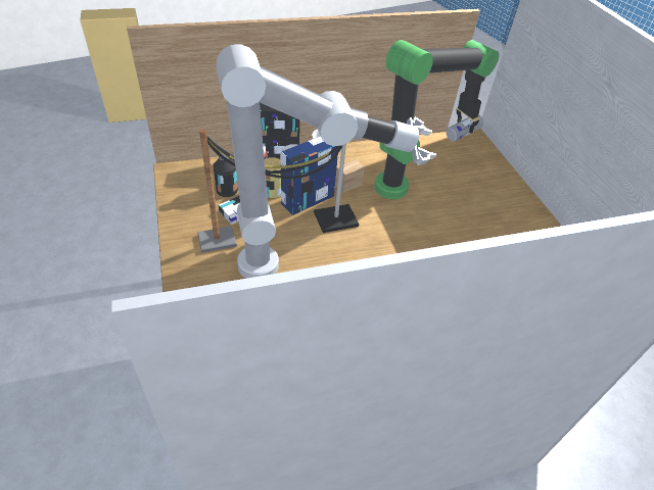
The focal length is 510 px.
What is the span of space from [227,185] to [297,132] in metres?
0.285

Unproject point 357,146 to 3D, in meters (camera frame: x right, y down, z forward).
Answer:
(0.109, -0.357, 1.836)

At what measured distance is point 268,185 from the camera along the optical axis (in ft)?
5.150

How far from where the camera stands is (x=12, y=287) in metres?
2.394

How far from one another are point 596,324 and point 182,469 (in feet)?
3.251

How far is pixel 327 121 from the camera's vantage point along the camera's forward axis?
1083 mm

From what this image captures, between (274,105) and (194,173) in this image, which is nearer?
(274,105)

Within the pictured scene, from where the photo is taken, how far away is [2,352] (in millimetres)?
2156

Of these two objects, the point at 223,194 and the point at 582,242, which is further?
the point at 223,194

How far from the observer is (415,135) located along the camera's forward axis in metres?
1.191

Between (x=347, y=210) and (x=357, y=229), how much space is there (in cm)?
7.2

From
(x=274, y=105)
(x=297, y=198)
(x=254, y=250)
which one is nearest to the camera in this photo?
(x=274, y=105)

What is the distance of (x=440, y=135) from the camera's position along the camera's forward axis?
1921 millimetres

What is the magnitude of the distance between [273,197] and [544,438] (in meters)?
1.232

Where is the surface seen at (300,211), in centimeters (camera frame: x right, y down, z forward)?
(-8.1, -10.3, 157.5)

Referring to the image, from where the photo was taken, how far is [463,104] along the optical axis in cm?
173.8

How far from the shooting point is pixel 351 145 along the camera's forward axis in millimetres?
1838
